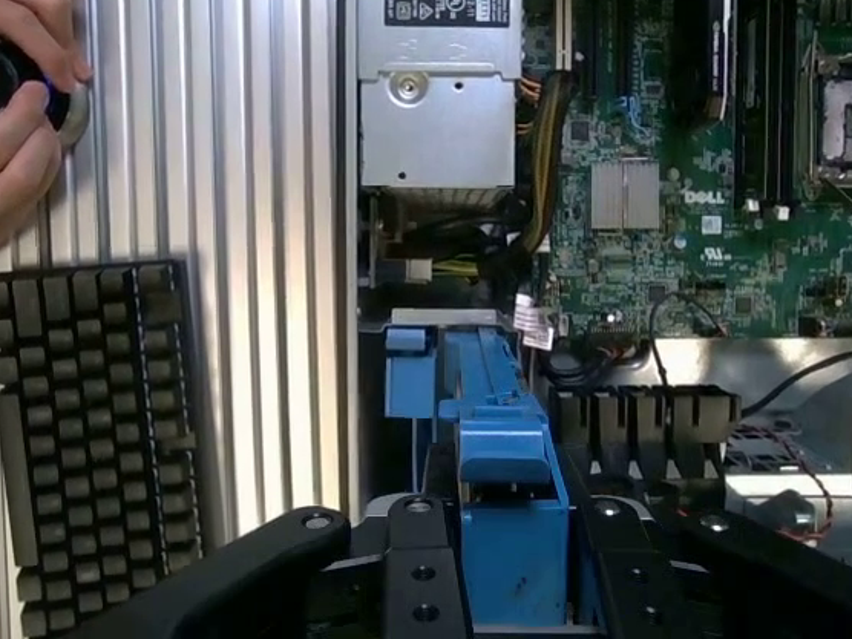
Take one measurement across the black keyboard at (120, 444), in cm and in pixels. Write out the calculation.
Real size ≈ 12.0 cm
Edge pixels: (3, 457), (194, 436)
Size in the image = √((194 - 3)² + (457 - 436)²) = 192 px
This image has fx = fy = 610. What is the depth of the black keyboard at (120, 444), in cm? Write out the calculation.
Distance from the camera = focal length × real size / size in the image = 610 × 12.0 / 192 = 38.1 cm
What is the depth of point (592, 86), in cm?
38.2
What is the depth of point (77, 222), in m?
0.411
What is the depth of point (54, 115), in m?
0.384
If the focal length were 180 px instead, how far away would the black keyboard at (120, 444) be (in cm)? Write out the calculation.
Distance from the camera = focal length × real size / size in the image = 180 × 12.0 / 192 = 11.2 cm
